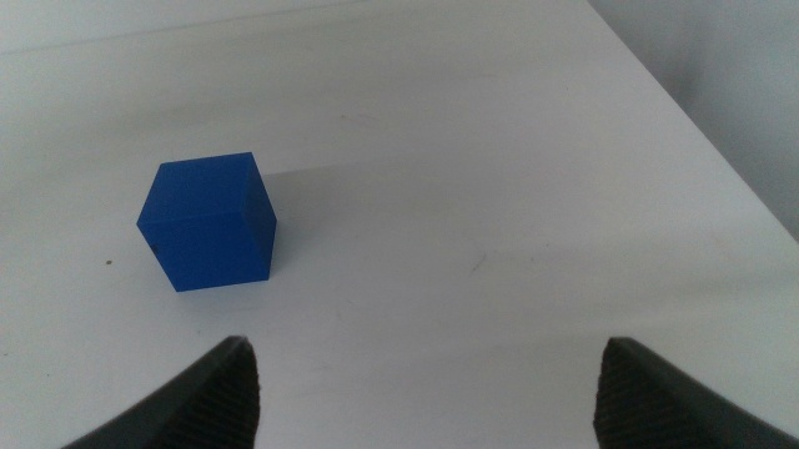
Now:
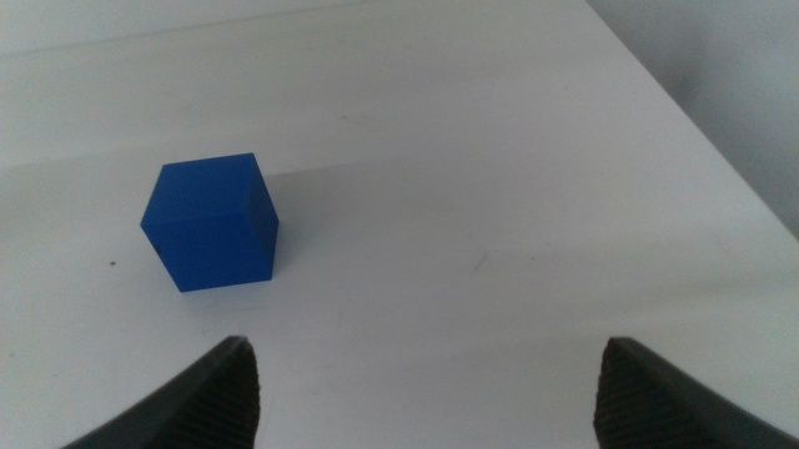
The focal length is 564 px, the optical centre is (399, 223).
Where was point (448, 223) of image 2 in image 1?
[447, 223]
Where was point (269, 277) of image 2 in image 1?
[266, 277]
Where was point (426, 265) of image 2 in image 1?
[425, 264]
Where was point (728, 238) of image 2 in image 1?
[729, 239]
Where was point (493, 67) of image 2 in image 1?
[493, 67]
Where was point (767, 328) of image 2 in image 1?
[768, 329]
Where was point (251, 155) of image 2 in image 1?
[250, 154]
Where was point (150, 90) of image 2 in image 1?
[148, 89]
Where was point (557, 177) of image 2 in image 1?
[557, 177]
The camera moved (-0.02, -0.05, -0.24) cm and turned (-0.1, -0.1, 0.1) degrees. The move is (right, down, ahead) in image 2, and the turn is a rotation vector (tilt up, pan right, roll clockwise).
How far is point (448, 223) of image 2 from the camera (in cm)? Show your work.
Match in image 1: (447, 223)
Lens distortion: small
Corrected for the turn = (447, 223) rotated by (0.1, 0.1, -0.1) degrees = (448, 222)
Disparity in y = 222 - 223 = -1 px, too small to triangulate
Estimated depth ≈ 32.9 cm
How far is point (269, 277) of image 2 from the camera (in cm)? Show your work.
Match in image 1: (266, 277)
Lens distortion: small
Corrected for the turn = (266, 277) rotated by (0.1, 0.1, -0.1) degrees = (267, 276)
Disparity in x = 267 - 269 = -2 px, too small to triangulate
Estimated depth ≈ 31.1 cm
